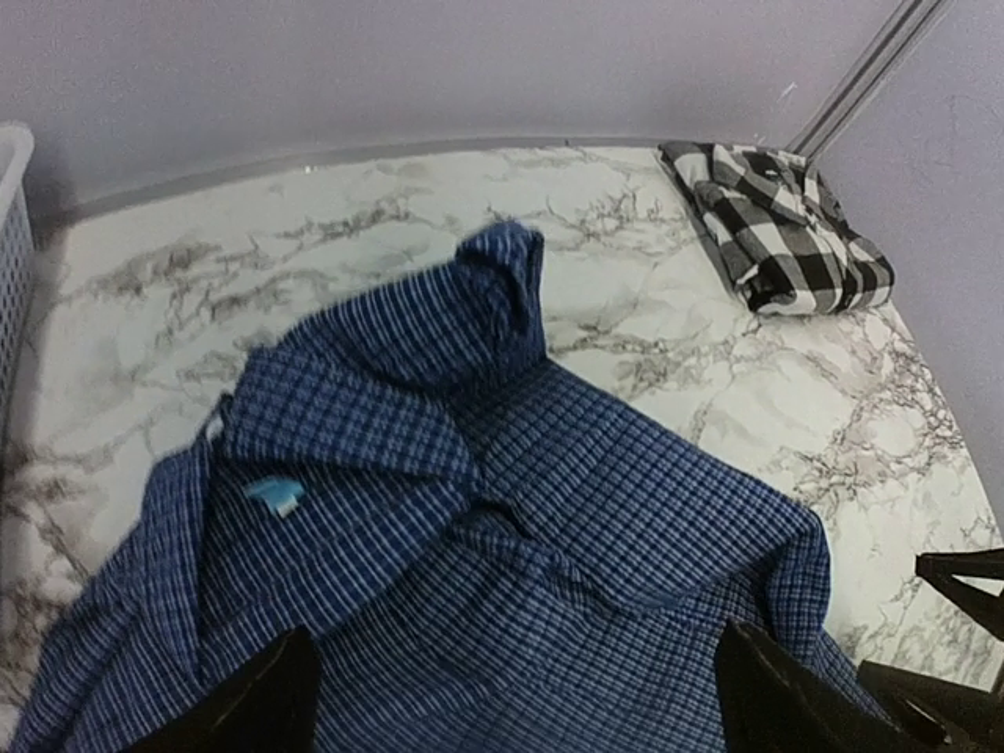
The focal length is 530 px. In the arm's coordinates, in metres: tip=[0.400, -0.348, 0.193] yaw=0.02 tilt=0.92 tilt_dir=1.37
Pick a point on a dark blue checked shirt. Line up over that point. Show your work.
Dark blue checked shirt: at (513, 565)
Going straight down, the gripper lands at: (427, 641)
Offset right in the image ~ 0.040 m
Offset up in the image ~ 0.038 m
Image right, in the arm's axes = (cos(yaw), sin(yaw)) = (cos(0.02), sin(0.02)) = (1.000, 0.020)
Image up, in the arm's axes = (-sin(yaw), cos(yaw)) = (-0.020, 1.000)
Move = offset right * image right + offset up * image up = 0.040 * (1.000, 0.020) + 0.038 * (-0.020, 1.000) = (0.039, 0.039) m
Goal = tip + move = (0.400, -0.348) + (0.039, 0.039) = (0.439, -0.309) m
Length of the move = sqrt(0.039**2 + 0.039**2) = 0.055 m
Already lined up (within 0.02 m)? 0.055 >= 0.02, so no
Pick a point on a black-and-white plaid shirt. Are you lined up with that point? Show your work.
Black-and-white plaid shirt: at (793, 254)
Going straight down, the gripper lands at: (427, 641)
Offset right in the image ~ 0.297 m
Offset up in the image ~ 0.290 m
Image right, in the arm's axes = (cos(yaw), sin(yaw)) = (cos(0.02), sin(0.02)) = (1.000, 0.020)
Image up, in the arm's axes = (-sin(yaw), cos(yaw)) = (-0.020, 1.000)
Move = offset right * image right + offset up * image up = 0.297 * (1.000, 0.020) + 0.290 * (-0.020, 1.000) = (0.291, 0.296) m
Goal = tip + move = (0.400, -0.348) + (0.291, 0.296) = (0.691, -0.052) m
Length of the move = sqrt(0.291**2 + 0.296**2) = 0.415 m
Lined up (within 0.02 m)? 0.415 >= 0.02, so no
